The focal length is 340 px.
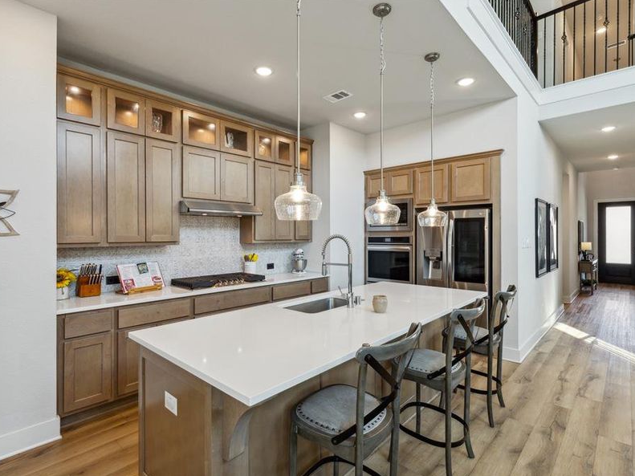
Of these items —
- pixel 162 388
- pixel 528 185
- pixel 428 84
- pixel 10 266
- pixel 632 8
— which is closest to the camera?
pixel 162 388

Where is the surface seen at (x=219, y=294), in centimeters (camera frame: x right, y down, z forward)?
(-95, 55, 332)

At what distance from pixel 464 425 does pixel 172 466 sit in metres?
1.70

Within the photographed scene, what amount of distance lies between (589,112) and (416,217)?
2252 millimetres

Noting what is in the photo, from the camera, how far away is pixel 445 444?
1.94 m

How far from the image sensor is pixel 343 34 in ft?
8.51

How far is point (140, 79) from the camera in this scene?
333 centimetres

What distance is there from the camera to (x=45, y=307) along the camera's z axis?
7.48 ft

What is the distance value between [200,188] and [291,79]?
1420mm

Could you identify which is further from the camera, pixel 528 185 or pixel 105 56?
pixel 528 185

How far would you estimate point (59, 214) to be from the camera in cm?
258

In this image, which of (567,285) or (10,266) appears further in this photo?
(567,285)

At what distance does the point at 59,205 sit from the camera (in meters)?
2.59

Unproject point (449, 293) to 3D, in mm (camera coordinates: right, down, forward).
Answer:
(1154, 483, 3027)

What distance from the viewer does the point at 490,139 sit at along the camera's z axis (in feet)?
13.0

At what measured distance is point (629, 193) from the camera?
9.22 metres

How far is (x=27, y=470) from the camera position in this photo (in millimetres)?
2028

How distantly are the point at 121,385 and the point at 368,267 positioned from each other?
336 centimetres

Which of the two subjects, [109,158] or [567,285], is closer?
[109,158]

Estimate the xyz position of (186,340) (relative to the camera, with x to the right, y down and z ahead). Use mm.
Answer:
(-639, 501, 1670)

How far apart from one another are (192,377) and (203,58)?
2.64 m

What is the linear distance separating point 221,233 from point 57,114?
192 centimetres

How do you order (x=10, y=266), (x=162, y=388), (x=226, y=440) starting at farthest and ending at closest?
1. (x=10, y=266)
2. (x=162, y=388)
3. (x=226, y=440)
